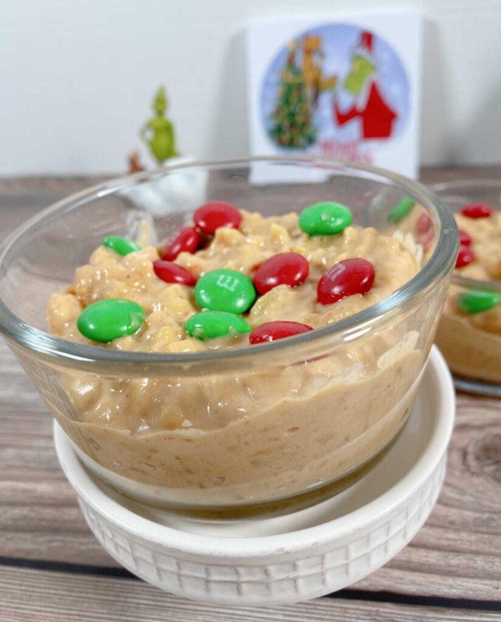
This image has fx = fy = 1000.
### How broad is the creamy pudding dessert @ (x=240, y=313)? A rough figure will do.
78mm

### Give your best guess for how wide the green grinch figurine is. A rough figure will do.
14mm

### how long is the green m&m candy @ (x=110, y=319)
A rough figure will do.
14mm

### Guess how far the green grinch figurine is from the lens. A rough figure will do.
426mm

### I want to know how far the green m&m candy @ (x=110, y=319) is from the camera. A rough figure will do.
201mm

